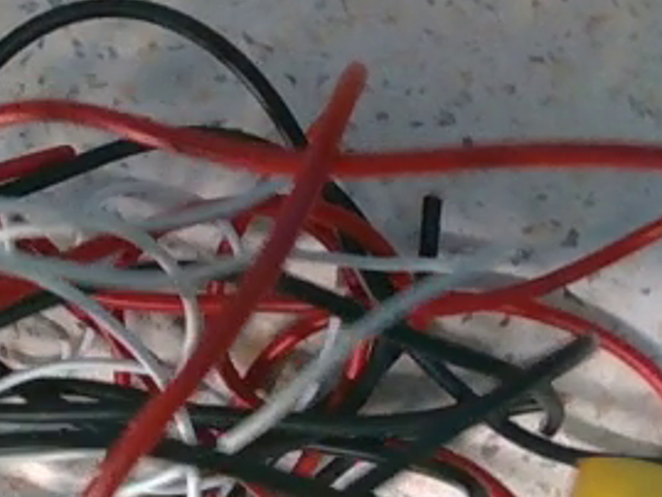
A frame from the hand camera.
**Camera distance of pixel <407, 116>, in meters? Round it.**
About 0.17 meters

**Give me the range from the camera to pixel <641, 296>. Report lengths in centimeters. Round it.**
About 17 centimeters

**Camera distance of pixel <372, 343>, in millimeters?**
About 166 millimeters

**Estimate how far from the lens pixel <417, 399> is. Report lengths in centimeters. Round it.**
About 18 centimeters

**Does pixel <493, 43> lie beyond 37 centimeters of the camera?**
Nope

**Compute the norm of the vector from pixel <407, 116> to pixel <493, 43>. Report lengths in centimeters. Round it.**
About 2 centimeters

